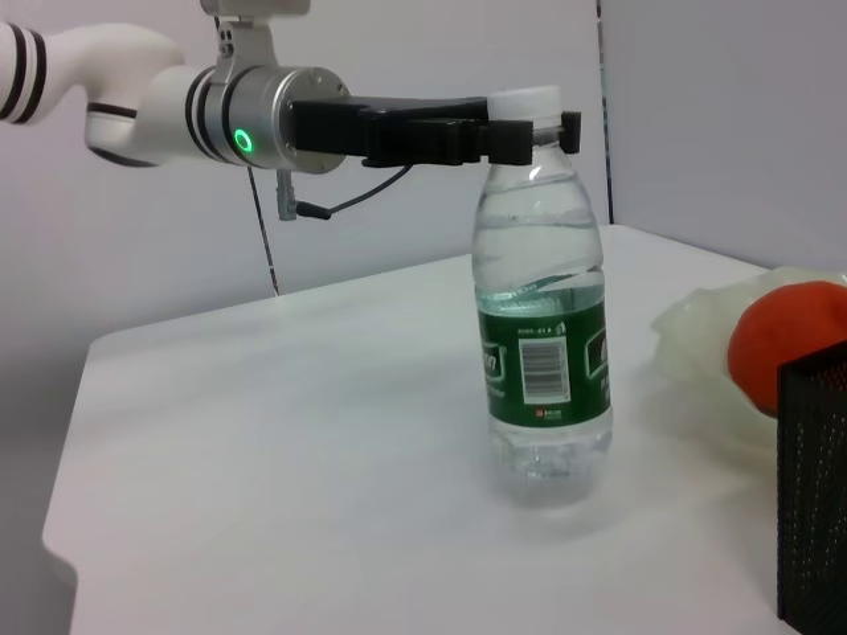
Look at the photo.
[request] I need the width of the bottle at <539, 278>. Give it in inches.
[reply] The bottle at <539, 278>: about 2.3 inches.
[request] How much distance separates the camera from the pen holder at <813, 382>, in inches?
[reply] Looks like 10.5 inches.
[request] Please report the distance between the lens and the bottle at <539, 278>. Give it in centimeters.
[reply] It's roughly 36.0 centimeters from the lens.
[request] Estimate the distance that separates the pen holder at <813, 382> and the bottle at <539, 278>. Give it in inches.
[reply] Roughly 5.0 inches in a straight line.
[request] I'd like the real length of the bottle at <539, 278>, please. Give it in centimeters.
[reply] About 21.2 centimeters, I think.
